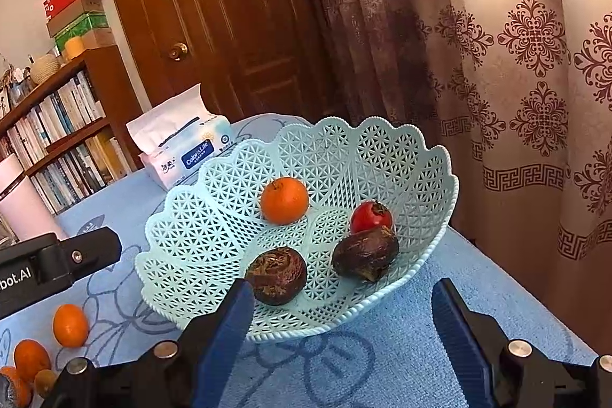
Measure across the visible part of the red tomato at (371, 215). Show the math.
Real span ≈ 2.6 cm
Opposite edges: (351, 218), (390, 213)
Span in pixels = √((390 - 351)² + (218 - 213)²) = 39 px
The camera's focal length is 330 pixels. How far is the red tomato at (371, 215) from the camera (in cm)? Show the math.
Distance from the camera = focal length × real span / span in pixels = 330 × 2.6 / 39 = 22.0 cm
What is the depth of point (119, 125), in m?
0.981
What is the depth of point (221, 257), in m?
0.241
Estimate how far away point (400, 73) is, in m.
0.846
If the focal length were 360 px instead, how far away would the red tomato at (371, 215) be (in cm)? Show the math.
Distance from the camera = focal length × real span / span in pixels = 360 × 2.6 / 39 = 24.0 cm
